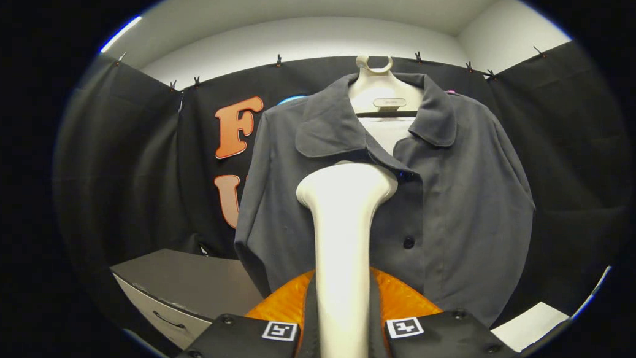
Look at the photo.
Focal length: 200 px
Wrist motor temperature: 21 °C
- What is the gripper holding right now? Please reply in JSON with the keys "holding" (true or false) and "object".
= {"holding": true, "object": "white tool with a long handle and a wide, flared head"}
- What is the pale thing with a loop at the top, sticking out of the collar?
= It is a clothes hanger.
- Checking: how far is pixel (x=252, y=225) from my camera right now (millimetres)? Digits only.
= 219
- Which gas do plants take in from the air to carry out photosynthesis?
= Plants take in carbon dioxide for photosynthesis.
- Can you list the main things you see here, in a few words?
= Grey garment, hanger, white tool, drawer unit, orange letters, black curtains
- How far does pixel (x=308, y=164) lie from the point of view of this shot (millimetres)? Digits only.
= 253
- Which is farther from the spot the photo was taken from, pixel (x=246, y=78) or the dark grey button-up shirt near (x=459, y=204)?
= pixel (x=246, y=78)
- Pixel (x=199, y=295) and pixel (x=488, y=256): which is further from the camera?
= pixel (x=199, y=295)
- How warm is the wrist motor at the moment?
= The wrist motor is at 21 °C.
